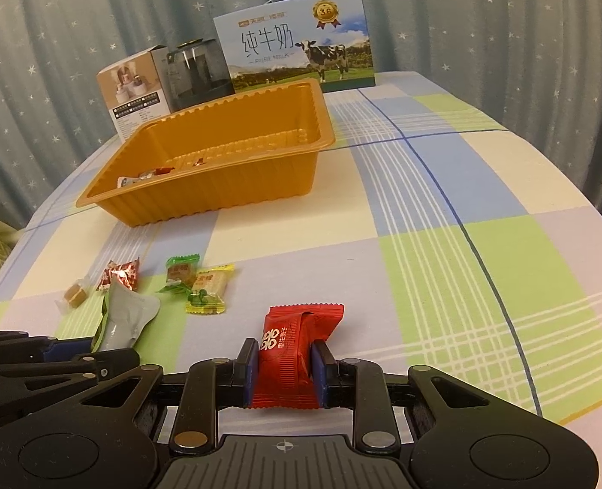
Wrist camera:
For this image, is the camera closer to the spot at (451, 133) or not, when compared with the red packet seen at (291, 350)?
no

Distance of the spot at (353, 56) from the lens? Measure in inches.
21

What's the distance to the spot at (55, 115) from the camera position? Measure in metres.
0.72

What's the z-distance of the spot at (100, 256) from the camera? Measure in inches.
12

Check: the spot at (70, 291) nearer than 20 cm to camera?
no

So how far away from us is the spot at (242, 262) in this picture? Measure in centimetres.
26

